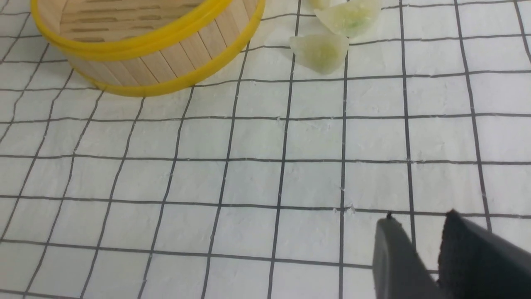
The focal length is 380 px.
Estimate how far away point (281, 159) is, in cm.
30.4
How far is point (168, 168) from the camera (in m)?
0.322
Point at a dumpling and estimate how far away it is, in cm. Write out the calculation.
Position in the image: (320, 50)
Edge pixels: (295, 54), (346, 54)
Size in pixels = 346 − 295 = 51 px
True size ≈ 4.6 cm
Distance from the camera = focal length × true size / size in pixels = 380 × 4.6 / 51 = 34.3 cm
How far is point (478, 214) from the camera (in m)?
0.255
